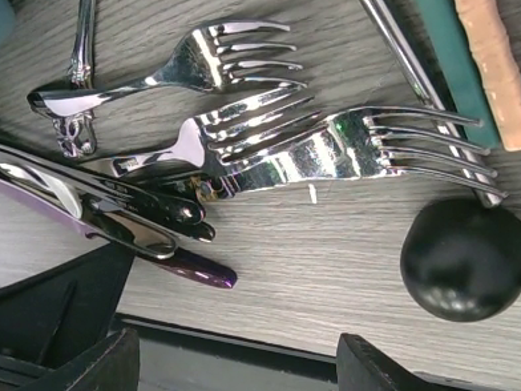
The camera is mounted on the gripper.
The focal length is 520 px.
The side-to-side move that centers the gripper on the silver fork at x=209, y=63 is 9 mm left.
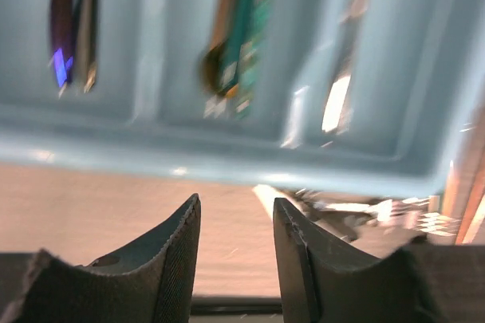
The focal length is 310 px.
The side-to-side move that centers the gripper on the light blue tray at x=432, y=23 is 173 mm right.
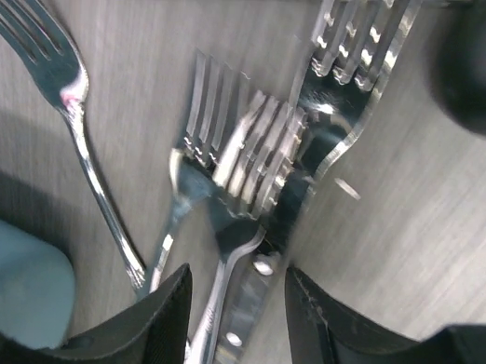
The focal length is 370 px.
The side-to-side move that centers the gripper on the thin silver fork at x=39, y=40 is 76 mm left.
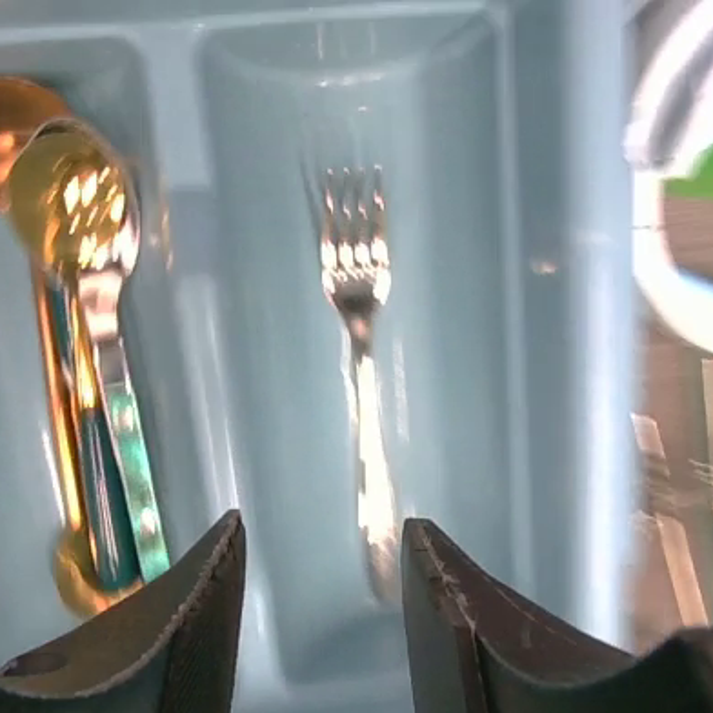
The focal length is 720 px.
The side-to-side move that centers the gripper on the silver fork at x=353, y=244 is 8 mm right.
